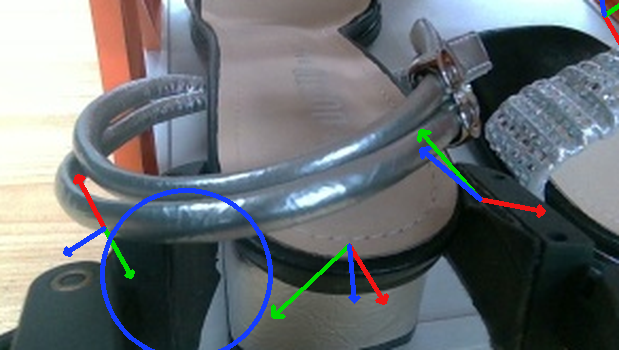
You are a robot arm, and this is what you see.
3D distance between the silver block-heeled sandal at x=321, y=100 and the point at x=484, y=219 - 4 centimeters
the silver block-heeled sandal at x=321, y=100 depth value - 10 centimeters
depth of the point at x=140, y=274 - 7 centimeters
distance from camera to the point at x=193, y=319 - 8 centimeters
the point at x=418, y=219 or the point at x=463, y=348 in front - the point at x=418, y=219
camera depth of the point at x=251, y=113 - 10 centimeters
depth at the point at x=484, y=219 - 9 centimeters
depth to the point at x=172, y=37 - 20 centimeters
